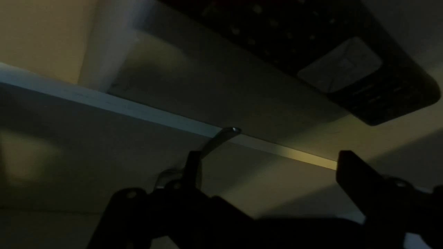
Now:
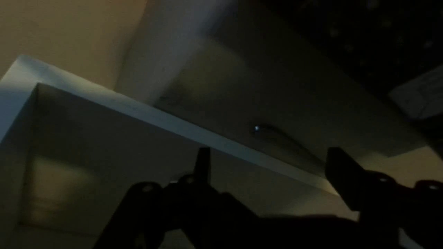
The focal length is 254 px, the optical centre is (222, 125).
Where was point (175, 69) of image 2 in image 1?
[120, 59]
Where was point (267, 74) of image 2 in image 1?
[203, 59]
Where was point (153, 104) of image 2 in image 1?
[106, 91]
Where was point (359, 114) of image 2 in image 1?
[292, 89]
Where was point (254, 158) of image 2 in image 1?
[209, 132]
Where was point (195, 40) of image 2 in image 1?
[131, 33]
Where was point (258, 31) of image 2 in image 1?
[185, 25]
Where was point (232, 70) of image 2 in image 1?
[171, 58]
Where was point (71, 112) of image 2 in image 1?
[29, 102]
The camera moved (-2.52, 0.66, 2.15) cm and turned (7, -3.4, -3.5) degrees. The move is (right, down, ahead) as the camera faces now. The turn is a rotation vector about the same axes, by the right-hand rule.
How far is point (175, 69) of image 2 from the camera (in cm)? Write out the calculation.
In image 1: (120, 59)
Lens distortion: small
Corrected for the turn = (120, 59) rotated by (-7, 3.4, 3.5) degrees = (142, 87)
Parallax in x = 142 - 175 = -33 px
Pixels from centre = 142 - 222 = -80 px
Depth = (focal length × move right - pixels from centre × move ahead) / parallax = (254 × (-2.52) - (-80) × 2.15) / (-33) = (-640.08 - (-172)) / (-33) = -468.08 / (-33) = 14.2 cm
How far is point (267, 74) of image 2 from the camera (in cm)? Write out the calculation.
In image 1: (203, 59)
Lens distortion: small
Corrected for the turn = (203, 59) rotated by (-7, 3.4, 3.5) degrees = (221, 91)
Parallax in x = 221 - 267 = -46 px
Pixels from centre = 221 - 222 = -1 px
Depth = (focal length × move right - pixels from centre × move ahead) / parallax = (254 × (-2.52) - (-1) × 2.15) / (-46) = (-640.08 - (-2.15)) / (-46) = -637.93 / (-46) = 13.9 cm
